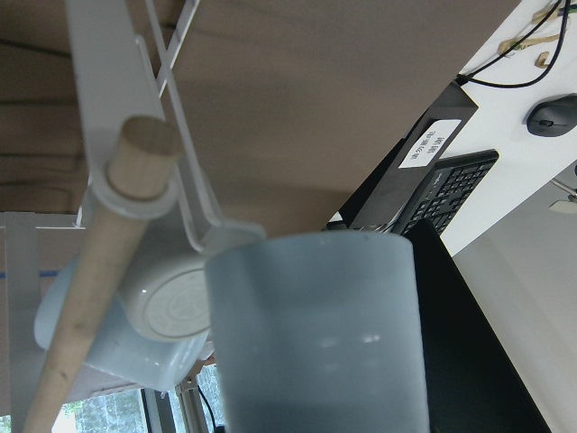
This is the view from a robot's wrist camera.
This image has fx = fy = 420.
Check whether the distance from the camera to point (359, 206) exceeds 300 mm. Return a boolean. True
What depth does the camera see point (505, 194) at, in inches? 35.9 in.
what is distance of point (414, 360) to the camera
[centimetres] 11.9 cm.
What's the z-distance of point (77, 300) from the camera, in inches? 5.0 in.
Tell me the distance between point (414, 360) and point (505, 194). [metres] 0.909 m.
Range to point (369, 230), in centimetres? 67.5 cm.
